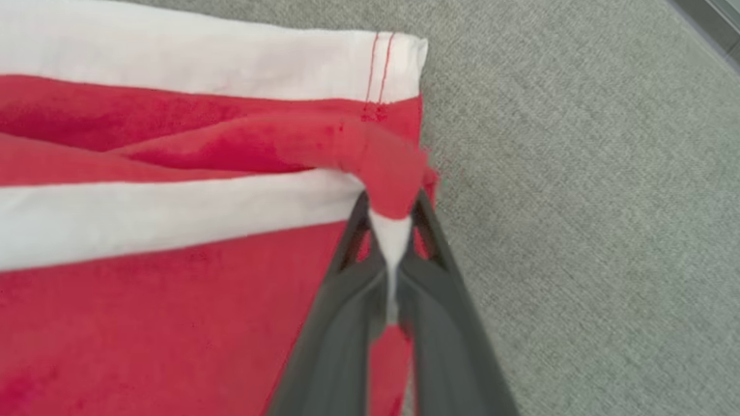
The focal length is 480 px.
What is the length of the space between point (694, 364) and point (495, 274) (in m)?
0.089

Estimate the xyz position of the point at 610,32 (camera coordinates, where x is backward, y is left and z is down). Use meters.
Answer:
(-0.175, -0.092, -0.067)

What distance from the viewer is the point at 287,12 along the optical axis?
0.156 m

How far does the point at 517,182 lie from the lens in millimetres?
171

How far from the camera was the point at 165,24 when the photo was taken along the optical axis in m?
0.144

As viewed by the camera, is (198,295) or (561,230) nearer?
(198,295)

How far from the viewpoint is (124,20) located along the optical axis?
142 millimetres

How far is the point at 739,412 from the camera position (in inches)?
7.50

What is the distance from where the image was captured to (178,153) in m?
0.141

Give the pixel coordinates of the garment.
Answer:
(43, 374)

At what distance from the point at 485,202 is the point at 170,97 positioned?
0.365 ft

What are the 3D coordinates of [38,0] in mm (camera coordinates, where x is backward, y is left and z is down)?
(-137, 102, -63)

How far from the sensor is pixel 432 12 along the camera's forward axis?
165 mm

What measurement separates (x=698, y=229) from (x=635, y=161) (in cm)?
3.8

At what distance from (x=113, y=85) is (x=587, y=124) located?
0.543 feet

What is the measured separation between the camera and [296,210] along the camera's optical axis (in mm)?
140

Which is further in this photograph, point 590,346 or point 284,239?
point 590,346
